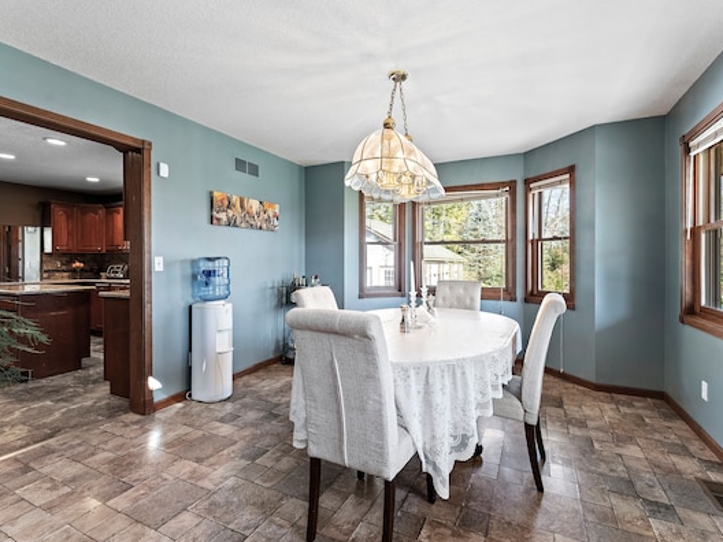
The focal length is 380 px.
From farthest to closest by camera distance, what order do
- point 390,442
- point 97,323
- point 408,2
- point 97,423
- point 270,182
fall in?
point 97,323, point 270,182, point 97,423, point 408,2, point 390,442

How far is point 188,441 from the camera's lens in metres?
2.62

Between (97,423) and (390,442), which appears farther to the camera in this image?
(97,423)

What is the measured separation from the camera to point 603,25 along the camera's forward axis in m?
1.98

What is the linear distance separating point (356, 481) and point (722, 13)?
10.3ft

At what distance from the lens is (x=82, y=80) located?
2608mm

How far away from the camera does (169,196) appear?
322 cm

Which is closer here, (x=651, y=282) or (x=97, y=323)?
(x=651, y=282)

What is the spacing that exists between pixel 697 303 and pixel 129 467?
4.09 metres

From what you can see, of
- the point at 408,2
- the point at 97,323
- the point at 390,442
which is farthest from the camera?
the point at 97,323

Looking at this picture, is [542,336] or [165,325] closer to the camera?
[542,336]

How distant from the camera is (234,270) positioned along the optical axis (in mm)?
3915

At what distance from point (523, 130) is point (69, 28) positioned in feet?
11.5

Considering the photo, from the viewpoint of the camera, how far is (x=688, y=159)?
2.86 meters

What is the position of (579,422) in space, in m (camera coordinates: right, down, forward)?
(1.64, 1.13, 2.84)

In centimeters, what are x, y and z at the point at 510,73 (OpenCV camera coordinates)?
(99, -132, 250)

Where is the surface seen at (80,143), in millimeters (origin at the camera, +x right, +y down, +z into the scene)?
(-2854, -1302, 3871)

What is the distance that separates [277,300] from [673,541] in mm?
3821

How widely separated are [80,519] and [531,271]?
4.23m

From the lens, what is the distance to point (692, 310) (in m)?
2.90

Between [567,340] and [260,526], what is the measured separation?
10.8ft

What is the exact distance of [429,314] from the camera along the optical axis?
2.67 m

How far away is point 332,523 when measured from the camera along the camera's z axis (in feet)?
5.88
